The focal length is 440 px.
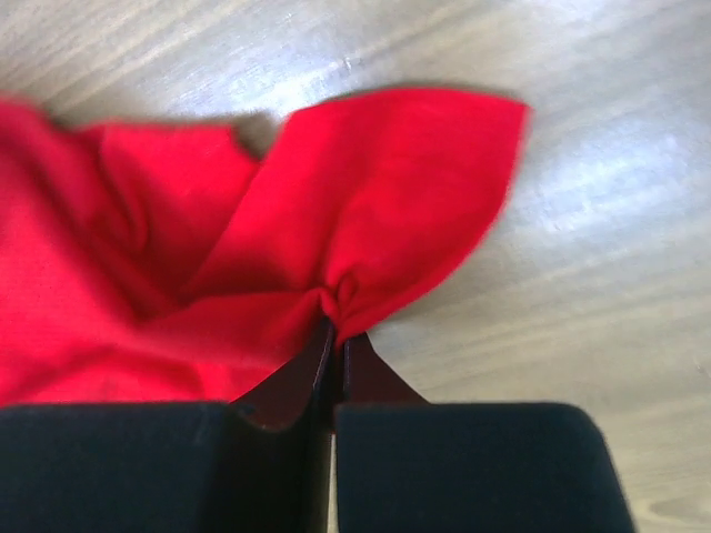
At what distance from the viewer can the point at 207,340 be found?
0.152 metres

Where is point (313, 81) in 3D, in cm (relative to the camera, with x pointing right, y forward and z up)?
(-1.3, 12.4, 5.4)

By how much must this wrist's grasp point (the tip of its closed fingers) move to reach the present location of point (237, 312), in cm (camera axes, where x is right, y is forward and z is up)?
(-3.6, 0.1, 0.5)

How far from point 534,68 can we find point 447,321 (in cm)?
8.2

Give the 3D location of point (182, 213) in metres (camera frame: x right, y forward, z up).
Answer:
(-0.061, 0.151, 0.019)

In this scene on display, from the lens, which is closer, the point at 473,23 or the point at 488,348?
the point at 473,23

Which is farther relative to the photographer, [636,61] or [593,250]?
[593,250]

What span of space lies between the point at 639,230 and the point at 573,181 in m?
0.025

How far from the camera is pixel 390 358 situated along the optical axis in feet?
0.536

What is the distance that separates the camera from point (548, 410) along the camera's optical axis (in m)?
0.034

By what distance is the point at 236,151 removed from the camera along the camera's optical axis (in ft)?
0.447

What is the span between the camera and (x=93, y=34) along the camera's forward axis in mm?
131

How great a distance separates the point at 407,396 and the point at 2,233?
165 millimetres

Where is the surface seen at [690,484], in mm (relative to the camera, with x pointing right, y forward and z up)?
(126, 163, -82)

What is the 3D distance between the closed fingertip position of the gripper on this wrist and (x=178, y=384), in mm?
78

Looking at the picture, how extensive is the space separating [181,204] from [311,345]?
2.85 inches

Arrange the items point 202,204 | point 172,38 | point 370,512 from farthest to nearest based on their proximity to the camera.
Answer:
point 202,204 > point 172,38 > point 370,512

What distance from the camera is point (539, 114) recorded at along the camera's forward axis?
0.117m

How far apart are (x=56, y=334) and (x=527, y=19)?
0.203 m

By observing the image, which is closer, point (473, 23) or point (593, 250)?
point (473, 23)

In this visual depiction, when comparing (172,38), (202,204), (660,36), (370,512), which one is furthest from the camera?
(202,204)

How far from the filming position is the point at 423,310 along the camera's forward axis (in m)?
0.152

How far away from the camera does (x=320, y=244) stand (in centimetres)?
14.1

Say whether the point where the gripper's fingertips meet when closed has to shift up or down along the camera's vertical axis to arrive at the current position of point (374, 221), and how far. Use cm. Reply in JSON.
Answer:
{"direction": "up", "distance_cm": 3.4}

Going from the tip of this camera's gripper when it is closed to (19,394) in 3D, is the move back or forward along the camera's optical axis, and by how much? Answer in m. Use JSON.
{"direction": "forward", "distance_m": 0.047}

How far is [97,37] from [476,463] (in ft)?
0.515

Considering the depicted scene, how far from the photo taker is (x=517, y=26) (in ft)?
0.358
